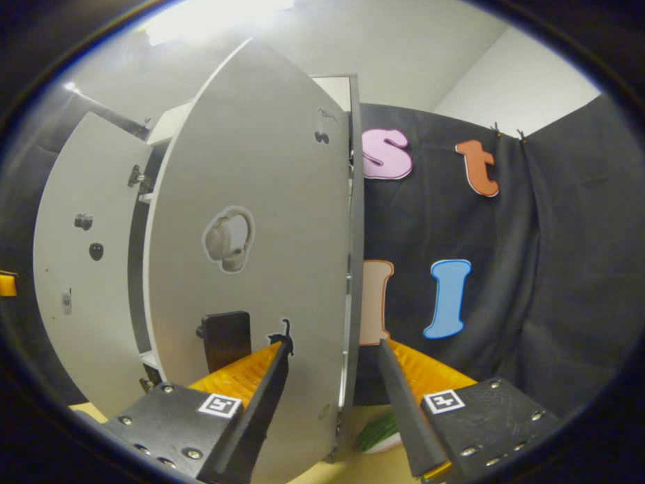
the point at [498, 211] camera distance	0.638 metres
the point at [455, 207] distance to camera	0.650 metres
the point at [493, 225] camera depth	0.636 metres
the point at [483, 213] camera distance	0.642 metres
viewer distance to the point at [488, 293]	0.620 metres
